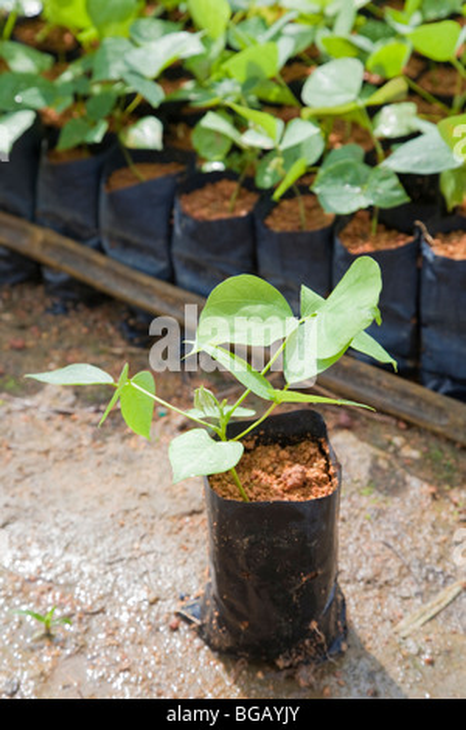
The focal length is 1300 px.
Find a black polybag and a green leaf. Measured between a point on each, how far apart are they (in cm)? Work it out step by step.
Black polybag: at (277, 566), depth: about 87.9 cm
Green leaf: at (244, 314), depth: about 81.2 cm
Offset across the image: about 16.9 cm
Depth offset = 87.9 - 81.2 = 6.7 cm
Total distance = sqrt(offset across the image^2 + depth offset^2) = sqrt(16.9^2 + 6.7^2) = 18.2 cm
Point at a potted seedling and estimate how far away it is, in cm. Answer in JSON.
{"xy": [263, 463], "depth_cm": 89.7}
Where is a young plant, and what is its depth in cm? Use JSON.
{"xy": [249, 328], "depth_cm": 80.4}
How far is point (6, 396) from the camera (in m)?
1.183
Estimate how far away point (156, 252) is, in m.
1.247
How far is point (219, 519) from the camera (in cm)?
87.2
